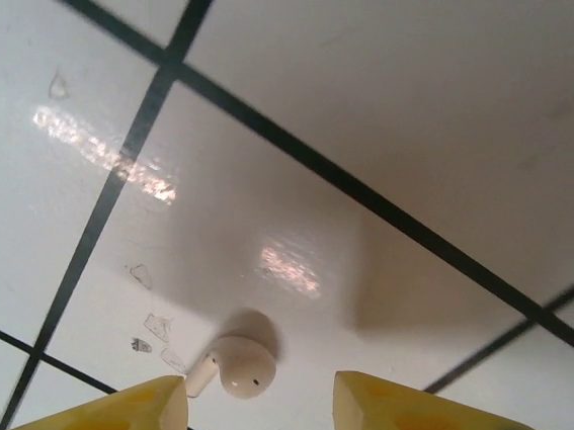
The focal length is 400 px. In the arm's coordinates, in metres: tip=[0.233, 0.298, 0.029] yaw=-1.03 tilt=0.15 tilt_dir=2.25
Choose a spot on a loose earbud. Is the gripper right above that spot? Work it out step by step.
Loose earbud: pixel (248, 366)
Where the gripper would land: (265, 353)
Error right in the picture ≈ -0.004 m
Error up in the picture ≈ -0.003 m
Picture right, in the arm's axes = (cos(yaw), sin(yaw)) = (cos(-1.03), sin(-1.03)) = (0.515, -0.857)
Picture up, in the arm's axes = (-sin(yaw), cos(yaw)) = (0.857, 0.515)
Move = error right × picture right + error up × picture up = -0.004 × (0.515, -0.857) + (-0.003) × (0.857, 0.515) = (-0.005, 0.002) m
Target = tip + move = (0.233, 0.298) + (-0.005, 0.002) = (0.228, 0.300) m
Length of the move = √((-0.005)² + 0.002²) = 0.005 m
Lined up (within 0.02 m)? 0.005 < 0.02, so yes
